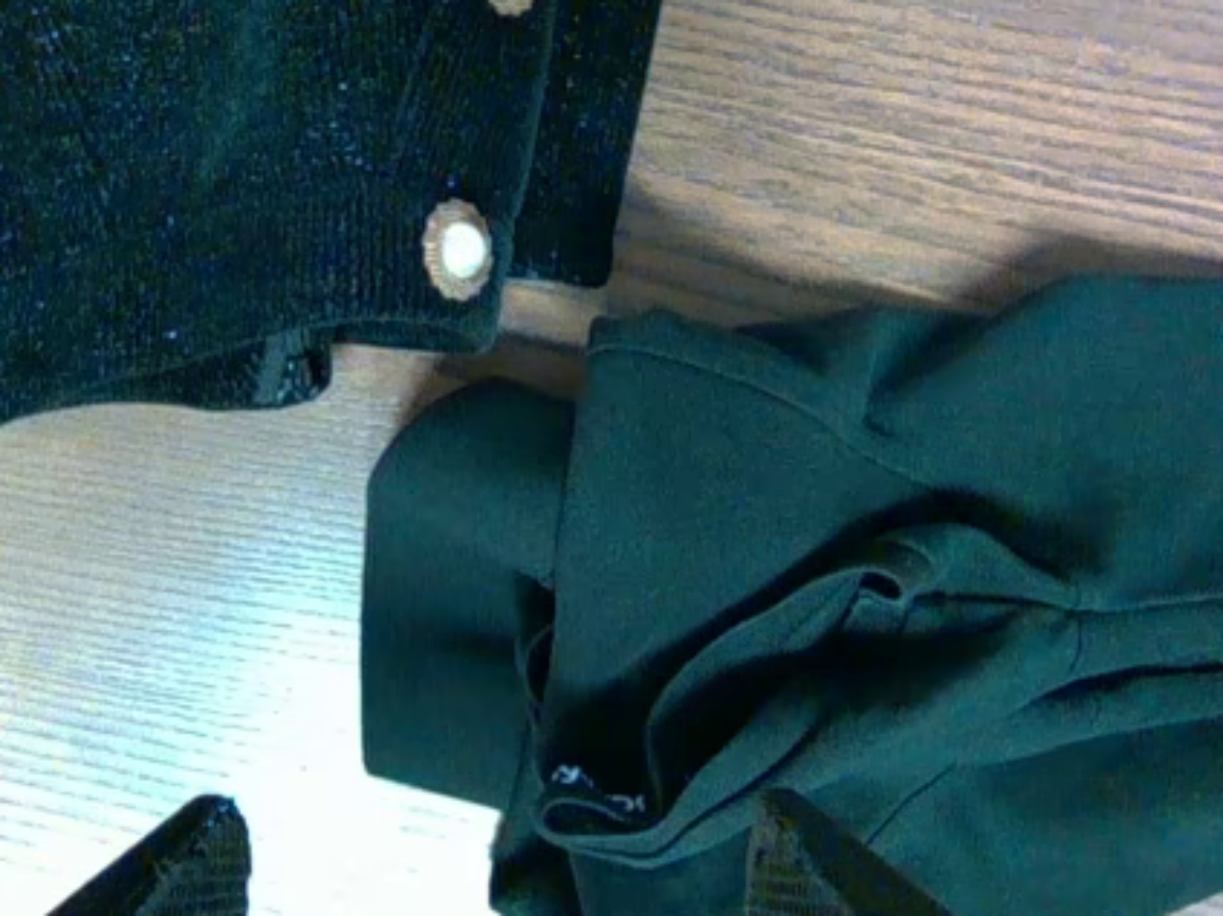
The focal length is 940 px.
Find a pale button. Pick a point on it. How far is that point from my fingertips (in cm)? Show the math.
Where the fingertips would meet: pixel (466, 839), depth ≈ 9.5 cm
Pale button: pixel (461, 249), depth ≈ 22.4 cm
Forward = object depth − fingertip depth = 22.4 − 9.5 = 12.9 cm
Right of the fingertips ≈ -0.3 cm
Down from the fingertips ≈ -9.5 cm
Distance = √(forward² + right² + down²) = √(12.9² + (-0.3)² + (-9.5)²) = 16.0 cm
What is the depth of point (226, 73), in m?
0.235
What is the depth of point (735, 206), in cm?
28.8
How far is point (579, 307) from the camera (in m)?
0.293
